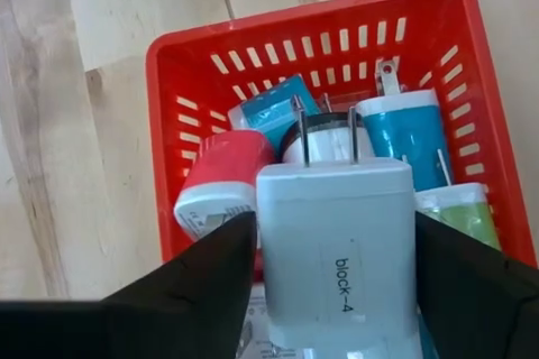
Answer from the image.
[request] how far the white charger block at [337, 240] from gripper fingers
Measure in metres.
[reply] 0.024 m
